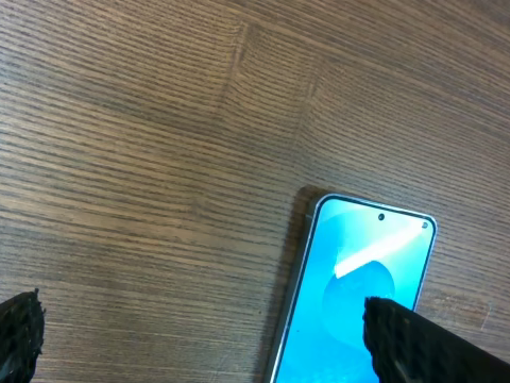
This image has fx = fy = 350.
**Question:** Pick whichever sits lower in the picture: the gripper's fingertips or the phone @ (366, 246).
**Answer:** the gripper's fingertips

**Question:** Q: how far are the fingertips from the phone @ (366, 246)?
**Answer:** 3.8 in

